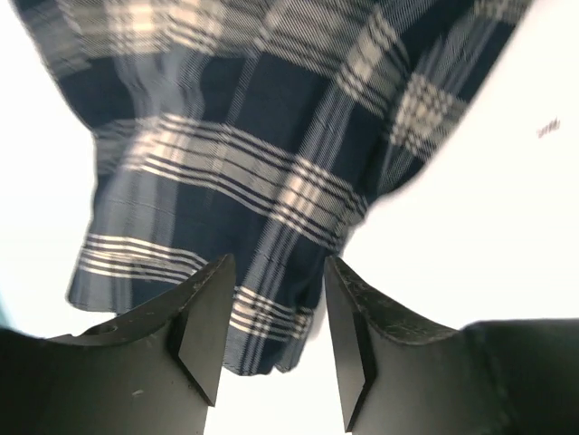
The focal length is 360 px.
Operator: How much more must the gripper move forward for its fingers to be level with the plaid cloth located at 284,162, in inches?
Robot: 3.1 inches.
